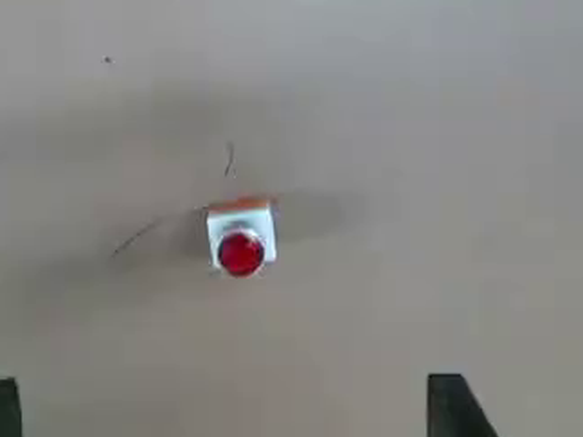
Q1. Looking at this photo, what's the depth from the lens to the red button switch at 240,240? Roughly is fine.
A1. Looks like 37 centimetres.

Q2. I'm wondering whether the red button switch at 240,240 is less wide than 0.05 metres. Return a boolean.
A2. True

